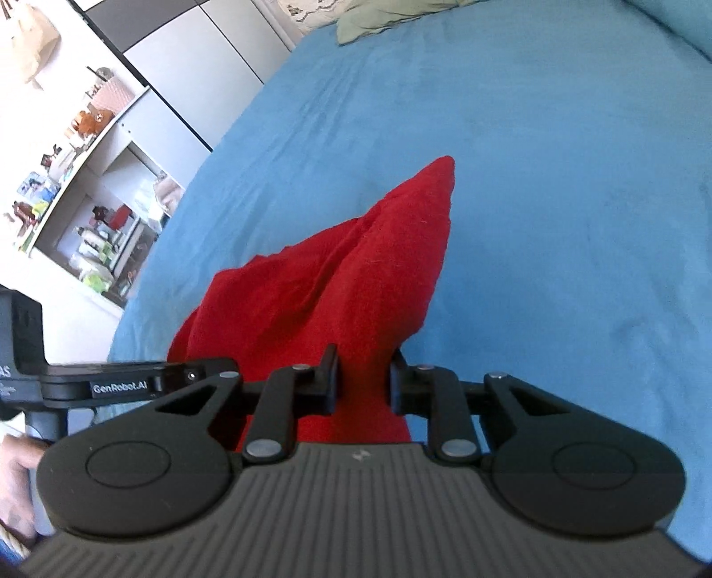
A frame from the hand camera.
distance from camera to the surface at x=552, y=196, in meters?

It's 0.274 m away.

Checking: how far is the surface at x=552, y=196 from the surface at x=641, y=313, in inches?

Around 5.6 in, point to point.

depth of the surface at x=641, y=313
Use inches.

Depth: 7.2 in.

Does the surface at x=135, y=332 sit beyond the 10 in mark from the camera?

yep

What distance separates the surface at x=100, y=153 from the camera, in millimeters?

735 mm from the camera.

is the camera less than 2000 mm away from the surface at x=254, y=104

yep

